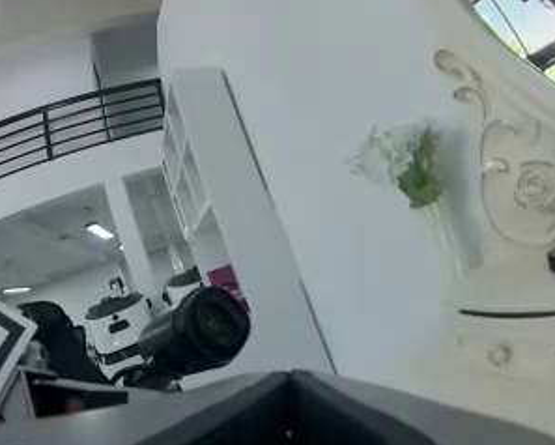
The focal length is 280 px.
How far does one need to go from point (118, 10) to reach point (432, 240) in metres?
5.217

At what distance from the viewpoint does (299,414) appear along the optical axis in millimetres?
92

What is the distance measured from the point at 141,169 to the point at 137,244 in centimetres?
88.4

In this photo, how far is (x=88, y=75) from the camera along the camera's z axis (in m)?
3.604

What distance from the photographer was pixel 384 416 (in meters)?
0.068

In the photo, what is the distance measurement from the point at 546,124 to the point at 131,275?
329.1cm

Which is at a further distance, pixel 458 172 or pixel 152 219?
pixel 152 219

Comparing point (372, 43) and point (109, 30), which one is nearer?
point (372, 43)

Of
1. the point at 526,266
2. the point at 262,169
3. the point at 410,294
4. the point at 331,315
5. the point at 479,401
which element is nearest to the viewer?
the point at 479,401

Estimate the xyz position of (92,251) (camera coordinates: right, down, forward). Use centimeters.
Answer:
(-297.8, 45.8, 409.4)

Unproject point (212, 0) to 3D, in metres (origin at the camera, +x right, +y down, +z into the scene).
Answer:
(-0.337, -1.109, 1.190)

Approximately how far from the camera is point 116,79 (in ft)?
12.197

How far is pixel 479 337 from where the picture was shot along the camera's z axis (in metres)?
0.265

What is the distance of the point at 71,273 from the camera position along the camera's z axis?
394.3 cm

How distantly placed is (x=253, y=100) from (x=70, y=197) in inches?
118.54

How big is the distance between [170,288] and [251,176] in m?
1.653

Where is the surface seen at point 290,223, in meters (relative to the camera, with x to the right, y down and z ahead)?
(0.052, 0.004, 1.129)

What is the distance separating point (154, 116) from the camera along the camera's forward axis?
3.458 m

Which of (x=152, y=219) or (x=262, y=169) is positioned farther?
(x=152, y=219)

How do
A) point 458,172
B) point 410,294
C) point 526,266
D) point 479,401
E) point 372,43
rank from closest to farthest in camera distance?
point 479,401 < point 526,266 < point 458,172 < point 372,43 < point 410,294

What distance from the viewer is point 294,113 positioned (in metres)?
0.839

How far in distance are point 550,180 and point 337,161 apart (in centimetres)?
51.2

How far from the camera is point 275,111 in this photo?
0.950m
